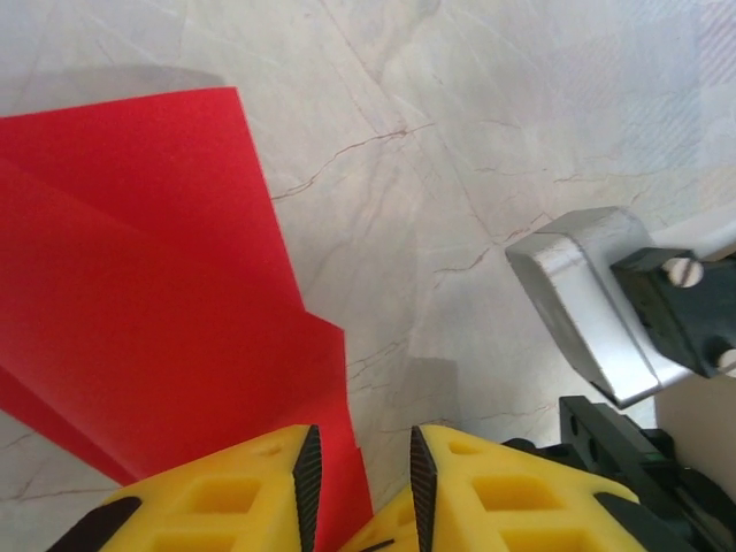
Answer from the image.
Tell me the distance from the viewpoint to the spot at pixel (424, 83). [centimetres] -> Its depth is about 13.7 centimetres.
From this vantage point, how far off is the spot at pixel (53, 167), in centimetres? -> 7.9 centimetres, roughly.
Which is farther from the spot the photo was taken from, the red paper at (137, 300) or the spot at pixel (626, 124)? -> The spot at pixel (626, 124) is farther.
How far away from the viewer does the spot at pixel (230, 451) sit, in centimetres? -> 7.7 centimetres, roughly.
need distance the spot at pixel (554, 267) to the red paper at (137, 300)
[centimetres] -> Estimated: 8.6 centimetres.
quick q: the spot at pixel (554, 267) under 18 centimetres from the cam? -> yes
